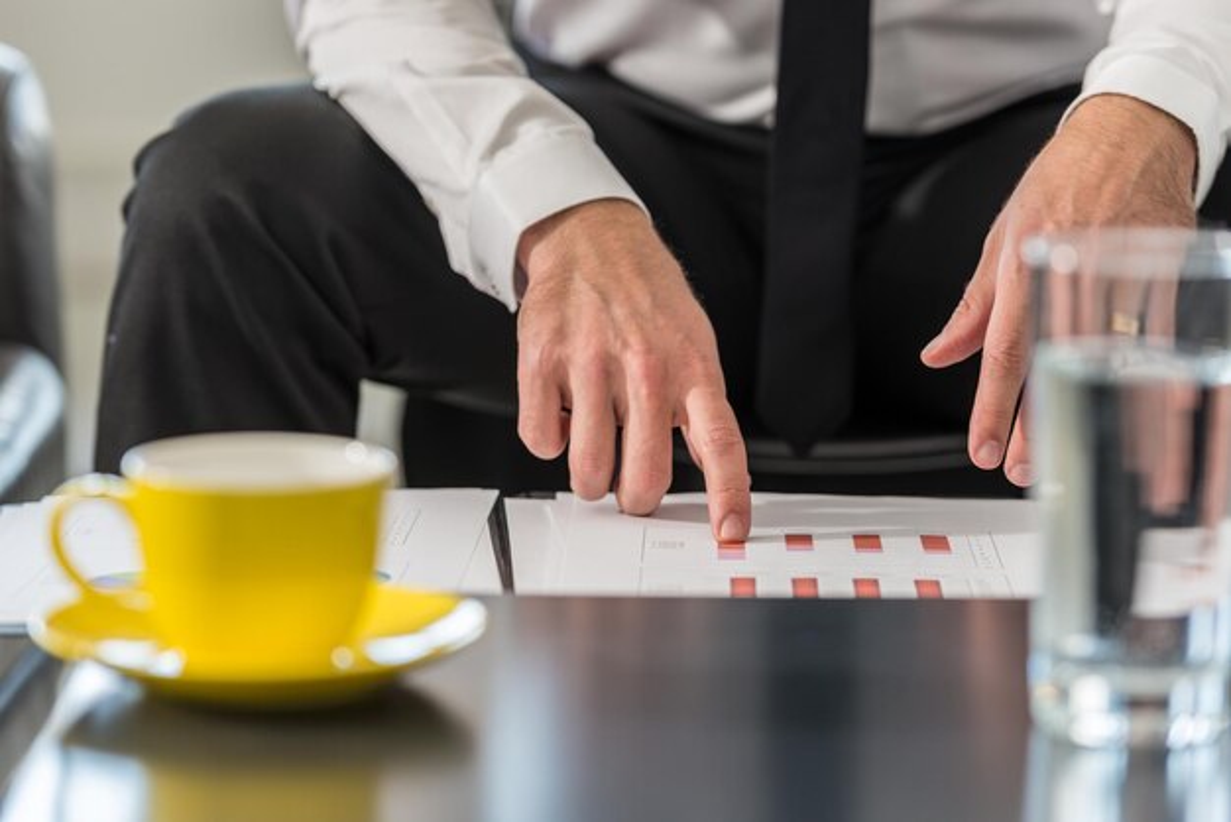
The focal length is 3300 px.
1. Is the yellow coffee cup's width under 56 mm?
no
2. What distance is the yellow saucer from the camera at?
It's about 1099 mm away.
3. How long would the yellow saucer be if I held it up to a ruler?
It's about 148 mm long.
4. What's the range from the camera to the yellow coffee cup?
It's roughly 1089 mm from the lens.
